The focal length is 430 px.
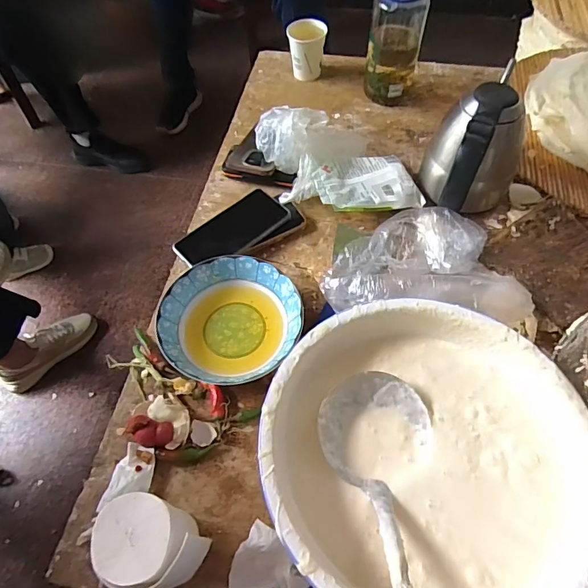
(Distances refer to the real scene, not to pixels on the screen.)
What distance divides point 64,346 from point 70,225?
422 millimetres

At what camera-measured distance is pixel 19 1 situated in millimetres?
1166

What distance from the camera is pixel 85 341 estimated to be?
1.053 metres

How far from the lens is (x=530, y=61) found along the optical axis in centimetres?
81.6

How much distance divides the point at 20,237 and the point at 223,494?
107.2 cm

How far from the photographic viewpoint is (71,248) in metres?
1.232

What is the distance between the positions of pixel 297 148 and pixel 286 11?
727 mm

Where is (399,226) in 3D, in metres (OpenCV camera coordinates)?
(0.145, -0.093, 0.596)

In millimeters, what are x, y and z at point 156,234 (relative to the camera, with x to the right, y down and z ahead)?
(-385, -166, 1210)

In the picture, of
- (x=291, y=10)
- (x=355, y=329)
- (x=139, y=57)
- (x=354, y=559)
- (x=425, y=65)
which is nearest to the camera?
(x=354, y=559)

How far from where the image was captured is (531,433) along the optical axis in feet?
1.373

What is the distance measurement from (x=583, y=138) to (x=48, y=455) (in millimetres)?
1160

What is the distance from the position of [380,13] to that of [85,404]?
97.4 cm

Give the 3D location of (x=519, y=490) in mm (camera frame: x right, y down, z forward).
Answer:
(208, 181, 399)

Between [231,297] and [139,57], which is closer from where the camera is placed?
[231,297]

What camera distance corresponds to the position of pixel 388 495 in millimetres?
395

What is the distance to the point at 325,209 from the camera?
2.183ft

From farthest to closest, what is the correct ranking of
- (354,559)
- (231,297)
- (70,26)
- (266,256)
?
(70,26), (266,256), (231,297), (354,559)

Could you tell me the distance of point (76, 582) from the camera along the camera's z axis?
16.23 inches

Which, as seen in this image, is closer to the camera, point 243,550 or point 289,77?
point 243,550

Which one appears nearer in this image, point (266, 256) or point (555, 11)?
point (266, 256)

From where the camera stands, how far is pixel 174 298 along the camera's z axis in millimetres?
540

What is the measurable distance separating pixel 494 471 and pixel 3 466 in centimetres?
98.2
